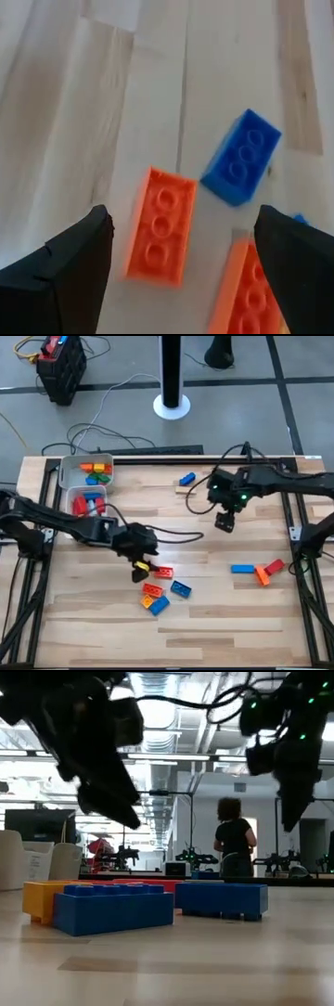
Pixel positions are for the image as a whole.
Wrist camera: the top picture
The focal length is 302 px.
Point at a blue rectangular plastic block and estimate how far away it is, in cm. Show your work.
Location: (242, 155)
Edges: (220, 145), (265, 171)
Size in pixels = sqrt((265 - 220)^2 + (171 - 145)^2) = 52 px
True size: about 3.6 cm
Distance = focal length * true size / size in pixels = 302 * 3.6 / 52 = 20.9 cm
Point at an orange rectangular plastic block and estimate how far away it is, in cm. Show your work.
Location: (160, 224)
Edges: (152, 282), (170, 174)
Size in pixels = sqrt((170 - 152)^2 + (282 - 174)^2) = 109 px
True size: about 6.3 cm
Distance = focal length * true size / size in pixels = 302 * 6.3 / 109 = 17.5 cm
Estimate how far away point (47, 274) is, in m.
0.060
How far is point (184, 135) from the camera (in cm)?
22.4
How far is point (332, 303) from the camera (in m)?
0.065
